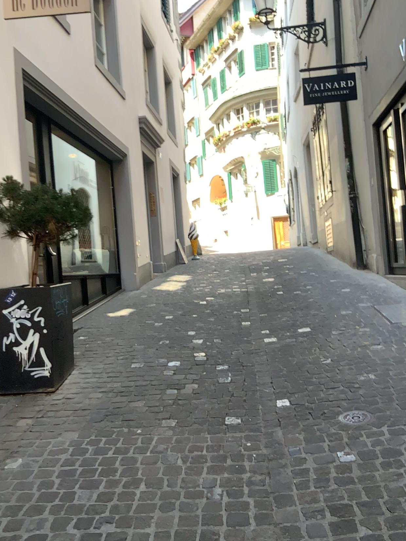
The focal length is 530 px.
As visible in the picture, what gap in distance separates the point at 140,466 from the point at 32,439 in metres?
0.77

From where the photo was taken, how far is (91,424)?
3149mm

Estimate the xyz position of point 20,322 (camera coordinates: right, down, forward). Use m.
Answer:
(-1.30, 0.36, 3.75)

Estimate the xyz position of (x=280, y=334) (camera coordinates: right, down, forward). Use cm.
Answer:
(71, 58, 483)

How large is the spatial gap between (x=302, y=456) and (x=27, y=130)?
3837 mm

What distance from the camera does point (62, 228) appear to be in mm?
3948

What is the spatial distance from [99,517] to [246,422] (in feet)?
3.60

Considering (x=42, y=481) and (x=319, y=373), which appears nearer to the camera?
(x=42, y=481)

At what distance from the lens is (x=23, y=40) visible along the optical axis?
183 inches

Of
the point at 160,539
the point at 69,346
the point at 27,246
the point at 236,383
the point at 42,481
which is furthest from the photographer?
the point at 27,246

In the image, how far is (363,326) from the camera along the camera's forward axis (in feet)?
15.5

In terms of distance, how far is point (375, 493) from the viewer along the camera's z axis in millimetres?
2211

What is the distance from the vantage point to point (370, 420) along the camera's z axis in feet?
9.42

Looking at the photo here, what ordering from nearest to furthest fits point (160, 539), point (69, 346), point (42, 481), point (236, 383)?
point (160, 539)
point (42, 481)
point (236, 383)
point (69, 346)

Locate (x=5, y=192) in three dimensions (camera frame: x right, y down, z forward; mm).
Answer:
(-1392, -554, 3710)

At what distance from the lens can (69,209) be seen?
3934 millimetres

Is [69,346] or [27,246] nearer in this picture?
[69,346]

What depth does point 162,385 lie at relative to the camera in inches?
148

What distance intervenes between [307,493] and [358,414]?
811mm

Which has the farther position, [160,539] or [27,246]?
[27,246]

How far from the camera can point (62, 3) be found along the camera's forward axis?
417cm

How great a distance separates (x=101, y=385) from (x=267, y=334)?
1.71 meters

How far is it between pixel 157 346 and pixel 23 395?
1352mm
